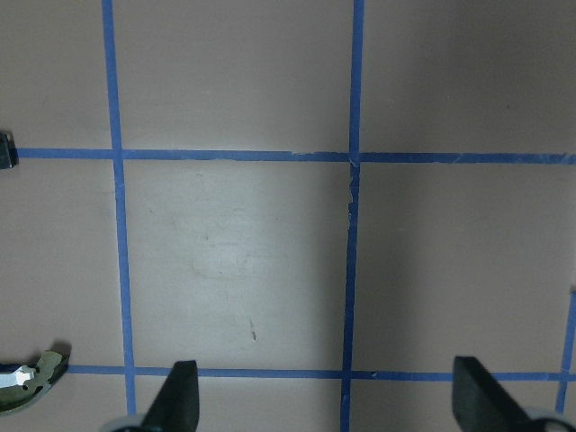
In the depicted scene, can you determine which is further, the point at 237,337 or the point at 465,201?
the point at 237,337

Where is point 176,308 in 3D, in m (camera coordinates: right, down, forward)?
(-0.123, 0.098, 0.451)

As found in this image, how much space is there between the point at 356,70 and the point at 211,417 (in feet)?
1.332

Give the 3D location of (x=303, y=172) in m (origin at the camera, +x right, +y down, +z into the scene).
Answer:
(0.014, -0.046, 0.423)

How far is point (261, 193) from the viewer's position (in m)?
0.428

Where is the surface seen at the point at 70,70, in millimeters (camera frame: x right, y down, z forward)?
(-215, -144, 408)

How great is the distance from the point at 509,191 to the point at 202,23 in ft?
1.136

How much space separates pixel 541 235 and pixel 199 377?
397 millimetres

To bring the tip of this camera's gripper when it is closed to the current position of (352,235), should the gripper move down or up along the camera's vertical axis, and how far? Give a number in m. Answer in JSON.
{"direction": "up", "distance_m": 0.039}

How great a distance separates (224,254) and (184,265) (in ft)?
0.145

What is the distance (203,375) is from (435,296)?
0.878 ft

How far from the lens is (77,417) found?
1.559ft

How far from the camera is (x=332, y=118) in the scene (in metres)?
0.413

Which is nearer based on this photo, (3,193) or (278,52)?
(278,52)

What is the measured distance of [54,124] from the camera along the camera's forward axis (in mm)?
418

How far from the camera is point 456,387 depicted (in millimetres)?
141

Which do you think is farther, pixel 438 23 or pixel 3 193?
pixel 3 193

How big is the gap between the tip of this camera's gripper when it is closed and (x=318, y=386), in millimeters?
332

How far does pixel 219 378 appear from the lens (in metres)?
0.465

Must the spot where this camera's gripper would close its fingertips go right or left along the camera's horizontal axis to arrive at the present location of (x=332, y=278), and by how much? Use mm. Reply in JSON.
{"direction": "right", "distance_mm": 32}

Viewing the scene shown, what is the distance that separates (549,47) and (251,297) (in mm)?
386

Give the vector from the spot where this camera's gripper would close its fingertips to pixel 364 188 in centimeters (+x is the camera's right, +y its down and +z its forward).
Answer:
(6.3, -8.7, 26.5)

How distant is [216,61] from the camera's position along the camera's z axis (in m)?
0.405

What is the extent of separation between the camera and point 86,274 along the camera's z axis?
0.445 meters

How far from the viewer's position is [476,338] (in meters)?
0.453
